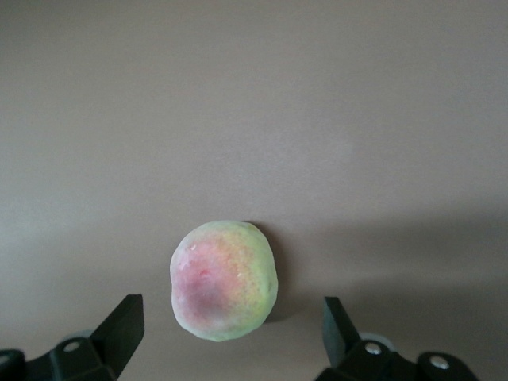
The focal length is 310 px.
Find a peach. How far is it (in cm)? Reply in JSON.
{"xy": [225, 283], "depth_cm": 17.9}
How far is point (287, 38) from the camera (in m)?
0.239
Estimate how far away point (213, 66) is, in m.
0.257
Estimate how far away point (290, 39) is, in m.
0.239
